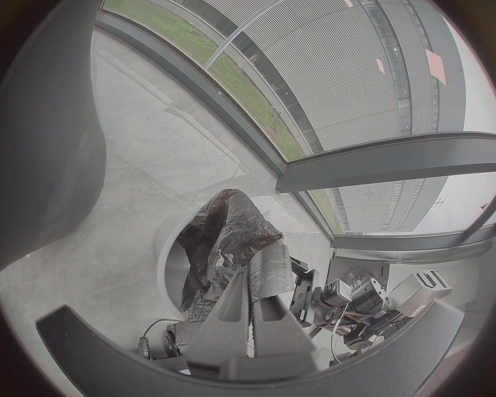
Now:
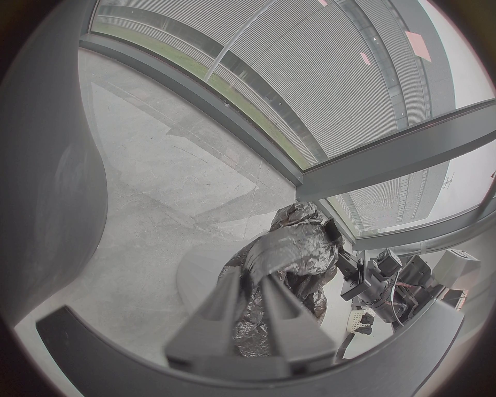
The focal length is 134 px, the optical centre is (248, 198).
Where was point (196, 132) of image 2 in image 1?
[188, 116]
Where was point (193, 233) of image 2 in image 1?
[173, 204]
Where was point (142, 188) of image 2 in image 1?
[134, 161]
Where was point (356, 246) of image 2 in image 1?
[334, 243]
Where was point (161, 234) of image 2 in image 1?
[146, 201]
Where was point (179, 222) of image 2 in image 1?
[162, 193]
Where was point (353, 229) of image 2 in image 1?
[335, 228]
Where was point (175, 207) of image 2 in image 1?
[160, 180]
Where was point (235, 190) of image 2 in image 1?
[216, 171]
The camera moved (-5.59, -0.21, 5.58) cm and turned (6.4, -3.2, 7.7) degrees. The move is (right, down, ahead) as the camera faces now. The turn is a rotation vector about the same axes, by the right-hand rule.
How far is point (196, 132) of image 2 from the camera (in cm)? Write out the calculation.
Same point in image 1: (188, 116)
Lens distortion: too large to triangulate
Estimated depth ≈ 38.2 cm
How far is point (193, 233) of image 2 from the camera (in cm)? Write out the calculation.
Same point in image 1: (173, 204)
Lens distortion: too large to triangulate
Estimated depth ≈ 31.8 cm
